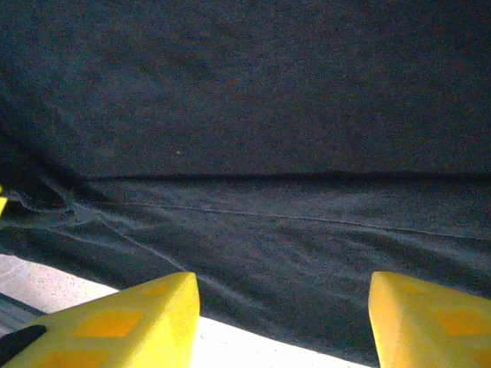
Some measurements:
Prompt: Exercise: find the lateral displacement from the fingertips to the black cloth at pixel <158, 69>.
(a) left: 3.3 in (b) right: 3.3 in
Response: a

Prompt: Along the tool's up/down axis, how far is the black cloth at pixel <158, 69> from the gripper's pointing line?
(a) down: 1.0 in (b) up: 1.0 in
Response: b

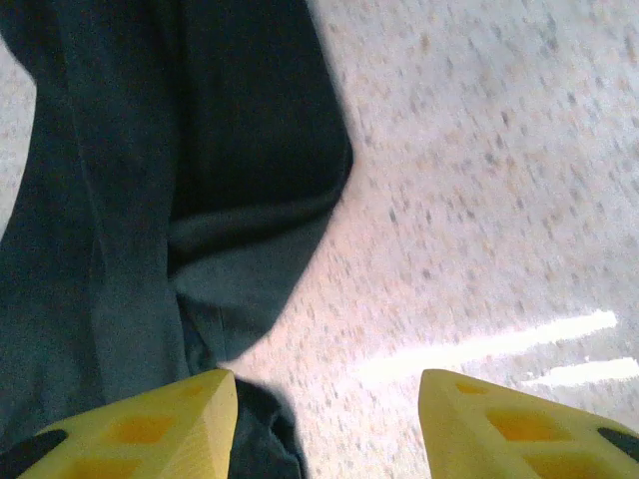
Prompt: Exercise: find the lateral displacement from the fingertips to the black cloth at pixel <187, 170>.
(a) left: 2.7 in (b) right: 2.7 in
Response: a

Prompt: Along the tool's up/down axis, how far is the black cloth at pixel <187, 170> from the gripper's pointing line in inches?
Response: up: 0.7 in

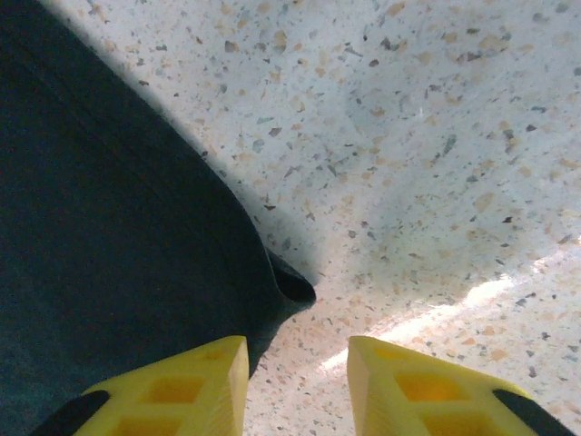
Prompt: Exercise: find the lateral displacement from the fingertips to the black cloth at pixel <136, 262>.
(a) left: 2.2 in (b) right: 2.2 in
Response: a

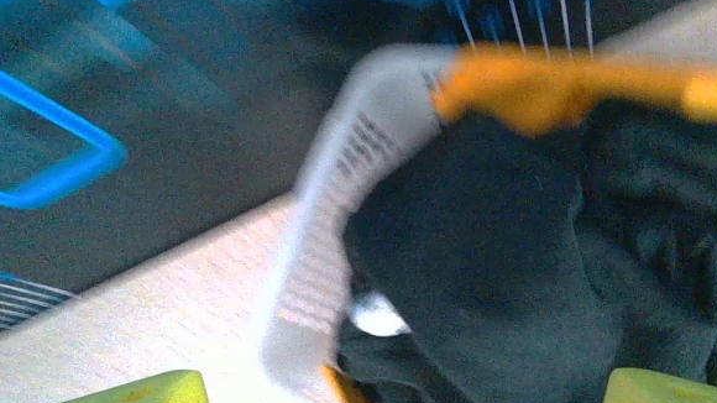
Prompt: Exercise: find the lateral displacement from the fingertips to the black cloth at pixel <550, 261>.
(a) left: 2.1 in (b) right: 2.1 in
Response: b

